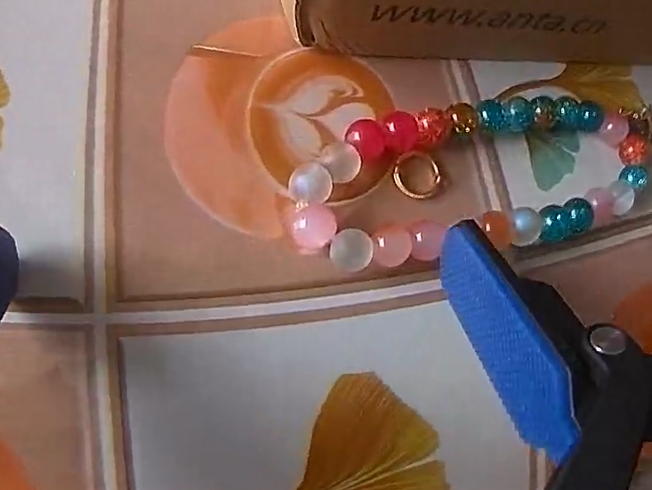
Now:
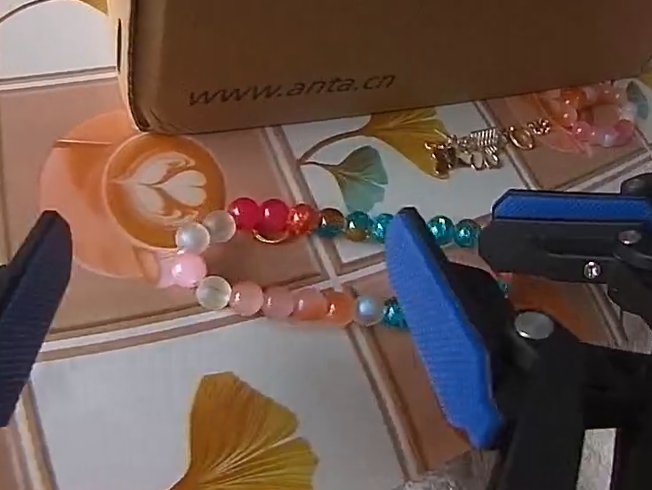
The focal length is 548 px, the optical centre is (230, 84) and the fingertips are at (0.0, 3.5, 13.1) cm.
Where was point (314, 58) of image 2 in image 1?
out of view
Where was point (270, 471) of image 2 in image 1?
out of view
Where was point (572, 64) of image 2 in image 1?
out of view
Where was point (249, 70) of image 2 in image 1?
out of view
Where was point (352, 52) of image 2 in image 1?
out of view
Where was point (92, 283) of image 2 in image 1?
[221, 239]
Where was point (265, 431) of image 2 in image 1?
[398, 450]
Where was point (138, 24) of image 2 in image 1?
out of view
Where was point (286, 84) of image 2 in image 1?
[490, 11]
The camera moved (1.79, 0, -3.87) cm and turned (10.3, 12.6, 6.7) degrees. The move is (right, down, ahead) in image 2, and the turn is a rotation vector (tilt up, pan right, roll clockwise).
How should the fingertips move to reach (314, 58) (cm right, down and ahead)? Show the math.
In image 1: out of view, so can't triangulate
Depth by eye ≈ 18.0 cm
Right of the camera = (x - centre x) · depth / focal length = (314 - 230) · 18.0 / 548 = 2.8 cm
Down from the camera = (y - centre y) · depth / focal length = (58 - 84) · 18.0 / 548 = -0.9 cm
Offset = (right, down, depth) - fingertips = (2.8, -0.9, 18.0) - (0.0, 3.5, 13.1) = (2.8, -4.4, 4.9) cm
Would the fingertips close on that exact spot? no
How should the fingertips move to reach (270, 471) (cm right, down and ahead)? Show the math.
In image 1: out of view, so can't triangulate
Depth by eye ≈ 12.2 cm
Right of the camera ≈ 1.1 cm
Down from the camera ≈ 10.6 cm
Offset = (right, down, depth) - fingertips = (1.1, 10.6, 12.2) - (0.0, 3.5, 13.1) = (1.1, 7.1, -0.9) cm
Would the fingertips close on that exact spot? no
